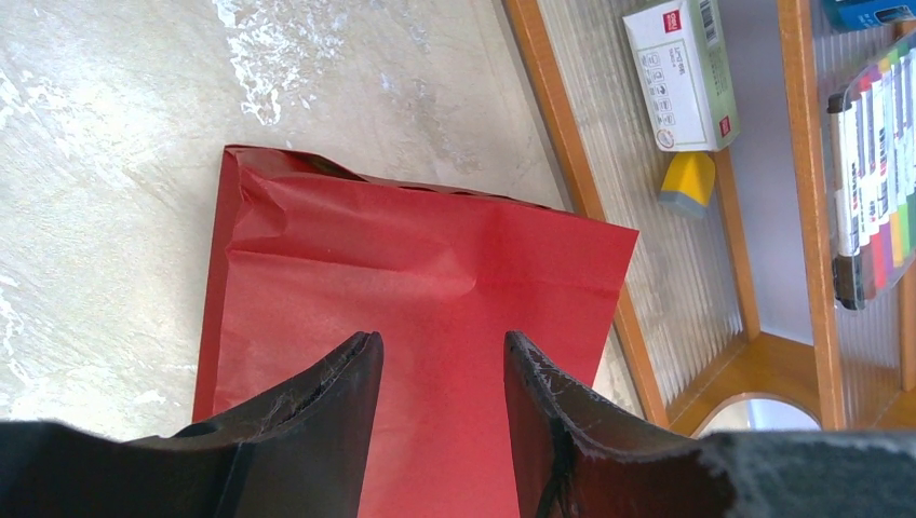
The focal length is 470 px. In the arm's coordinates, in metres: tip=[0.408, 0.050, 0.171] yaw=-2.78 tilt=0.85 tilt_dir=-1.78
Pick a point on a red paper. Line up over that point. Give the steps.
Red paper: at (351, 254)
Where the gripper would land: (357, 292)
Offset right in the image ≈ -0.003 m
Offset up in the image ≈ 0.018 m
Image right, in the arm's axes = (cos(yaw), sin(yaw)) = (cos(-2.78), sin(-2.78)) = (-0.935, -0.354)
Image up, in the arm's axes = (-sin(yaw), cos(yaw)) = (0.354, -0.935)
Move = offset right × image right + offset up × image up = -0.003 × (-0.935, -0.354) + 0.018 × (0.354, -0.935) = (0.009, -0.016) m
Target = tip + move = (0.408, 0.050) + (0.009, -0.016) = (0.417, 0.034) m
Distance to move = √(0.009² + (-0.016)²) = 0.018 m
Lined up before moving (within 0.02 m)? 0.018 < 0.02, so yes
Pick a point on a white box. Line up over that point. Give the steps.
White box: at (675, 26)
Where the gripper would land: (357, 292)
Offset right in the image ≈ 0.231 m
Offset up in the image ≈ 0.159 m
Image right, in the arm's axes = (cos(yaw), sin(yaw)) = (cos(-2.78), sin(-2.78)) = (-0.935, -0.354)
Image up, in the arm's axes = (-sin(yaw), cos(yaw)) = (0.354, -0.935)
Move = offset right × image right + offset up × image up = 0.231 × (-0.935, -0.354) + 0.159 × (0.354, -0.935) = (-0.160, -0.230) m
Target = tip + move = (0.408, 0.050) + (-0.160, -0.230) = (0.248, -0.180) m
Distance to move = √((-0.160)² + (-0.230)²) = 0.280 m
Lined up before moving (within 0.02 m)? 0.280 ≥ 0.02, so no
